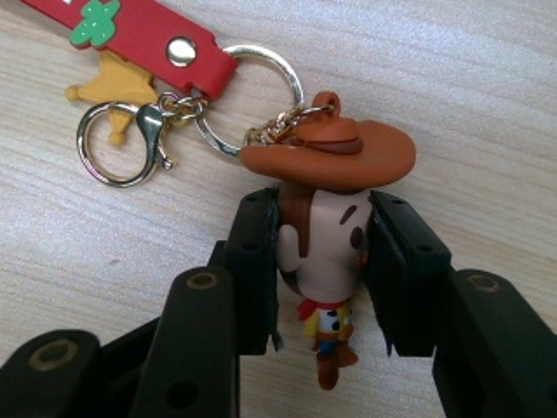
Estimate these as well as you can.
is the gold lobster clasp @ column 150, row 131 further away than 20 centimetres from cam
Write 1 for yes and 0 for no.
0
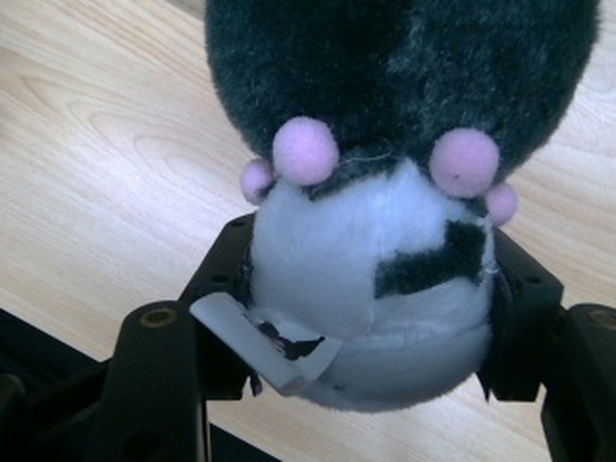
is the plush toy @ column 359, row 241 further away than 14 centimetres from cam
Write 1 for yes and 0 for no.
0
